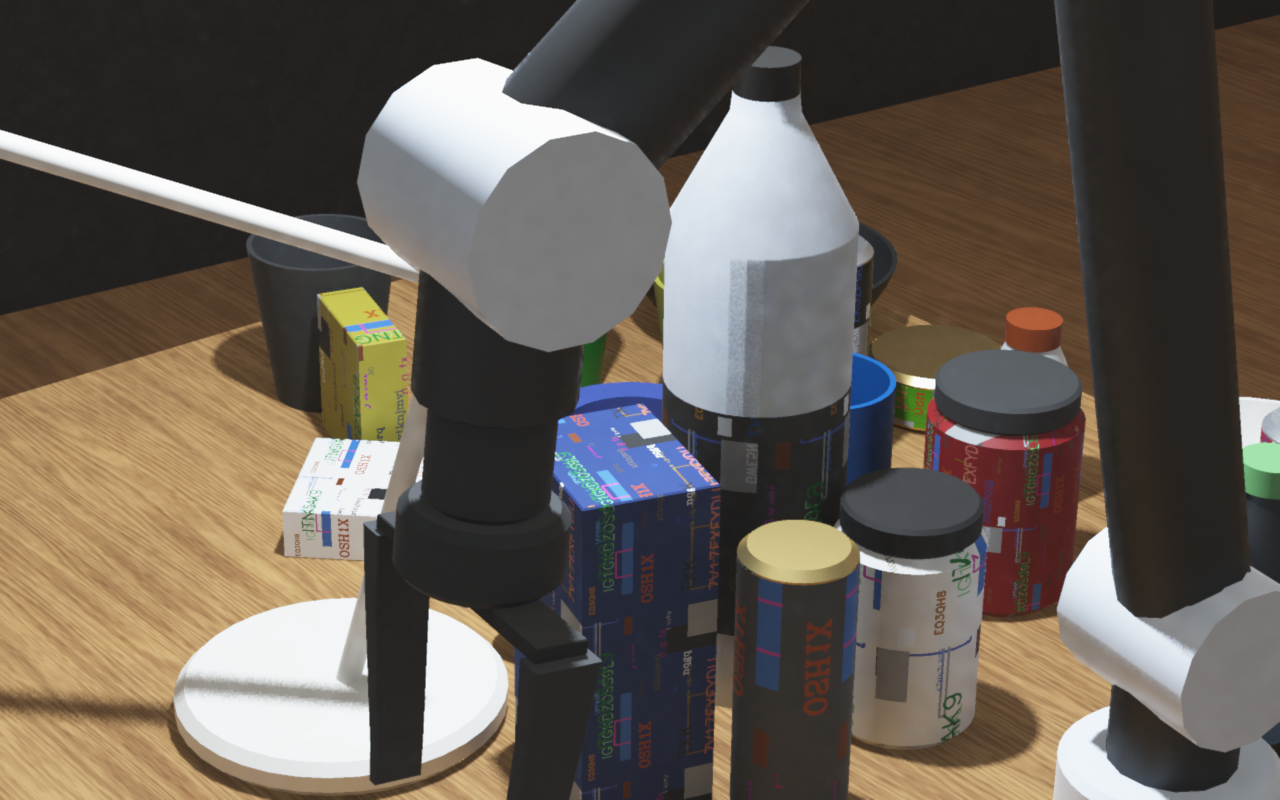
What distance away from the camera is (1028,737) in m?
1.282

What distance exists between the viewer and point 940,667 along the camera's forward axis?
1248 mm

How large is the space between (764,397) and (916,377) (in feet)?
1.125

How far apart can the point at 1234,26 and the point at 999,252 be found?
1283mm

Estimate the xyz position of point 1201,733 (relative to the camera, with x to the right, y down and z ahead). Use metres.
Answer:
(0.236, 0.140, 1.145)

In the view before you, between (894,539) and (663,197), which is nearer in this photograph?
(663,197)

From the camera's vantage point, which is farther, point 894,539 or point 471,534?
point 894,539

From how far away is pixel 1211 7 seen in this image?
1.015m

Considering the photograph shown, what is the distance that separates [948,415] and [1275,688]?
0.252 m

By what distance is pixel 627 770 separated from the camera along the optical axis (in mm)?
1197

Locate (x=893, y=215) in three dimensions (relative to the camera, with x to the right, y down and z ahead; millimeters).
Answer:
(403, -293, 4335)

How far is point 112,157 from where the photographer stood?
3956 millimetres

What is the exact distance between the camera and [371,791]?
1232 millimetres

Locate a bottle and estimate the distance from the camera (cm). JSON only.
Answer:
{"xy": [761, 322], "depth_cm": 121.3}

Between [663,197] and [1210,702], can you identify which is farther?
[1210,702]

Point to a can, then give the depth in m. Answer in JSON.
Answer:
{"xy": [794, 662], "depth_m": 1.165}

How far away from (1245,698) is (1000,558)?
228 mm

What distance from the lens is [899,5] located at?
4.725m

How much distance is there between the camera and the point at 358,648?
1275 millimetres
